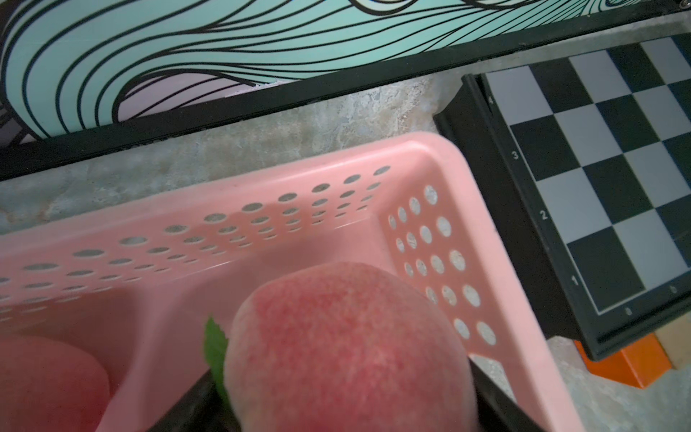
Closer to the TCP: the pink basket @ (x=385, y=204) or the black chessboard @ (x=591, y=116)? Tell me briefly.
Should be the pink basket.

The peach @ (x=68, y=399): lateral and vertical shift needed to align the TCP, in m? Tell me briefly.
Shift 0.119 m left and 0.025 m down.

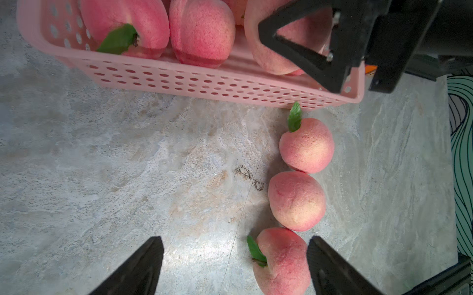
The peach @ (x=201, y=20): lateral and vertical shift needed to align the TCP, in m? Tell me briefly.
Shift 0.033 m left and 0.122 m up.

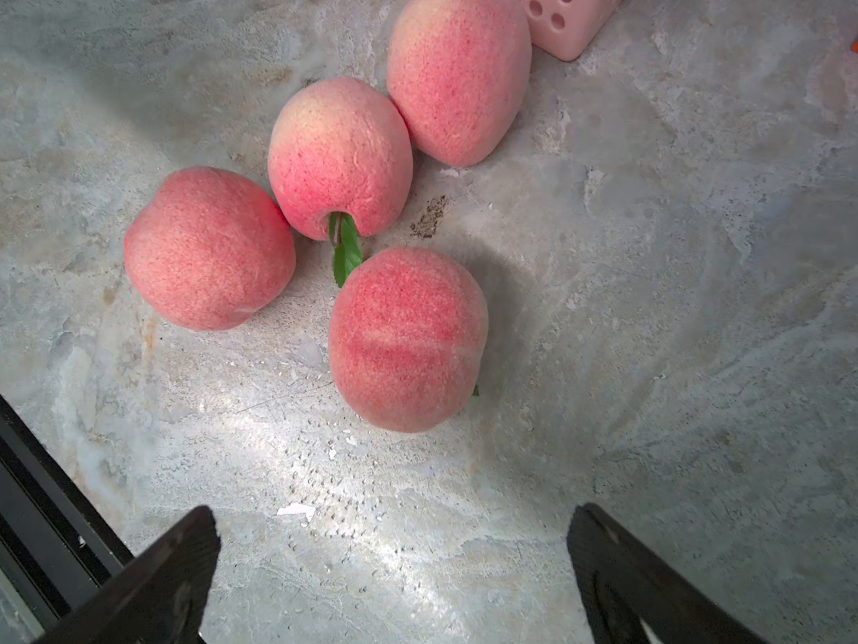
The peach @ (x=208, y=242): lateral and vertical shift needed to align the TCP, in m? Tell me briefly.
Shift 0.080 m left and 0.044 m up.

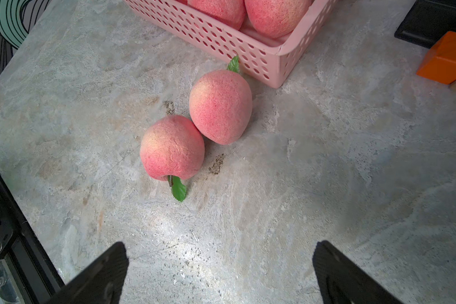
The peach @ (x=220, y=95): lateral and vertical shift needed to align the TCP, in m? Tell me briefly.
Shift 0.004 m right and 0.041 m up.

